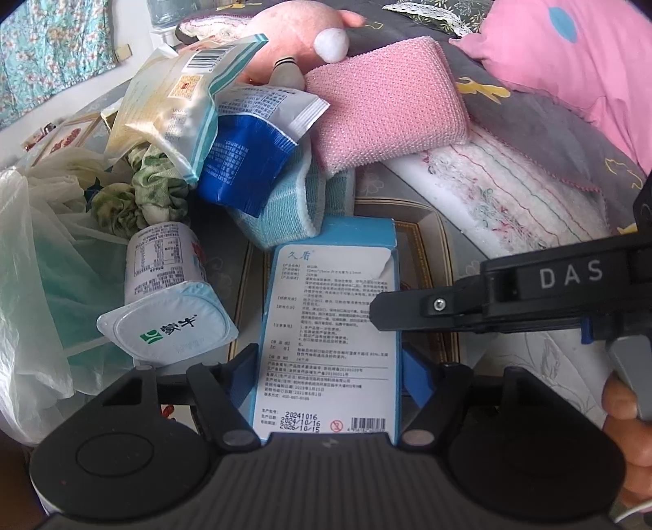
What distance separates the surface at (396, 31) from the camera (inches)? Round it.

13 in

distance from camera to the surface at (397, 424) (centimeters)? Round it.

12 cm

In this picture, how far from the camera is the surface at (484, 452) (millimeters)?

53 mm

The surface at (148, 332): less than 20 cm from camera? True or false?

True

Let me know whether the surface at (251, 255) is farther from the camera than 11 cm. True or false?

True

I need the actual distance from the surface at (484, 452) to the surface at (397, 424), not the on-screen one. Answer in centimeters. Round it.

7 cm

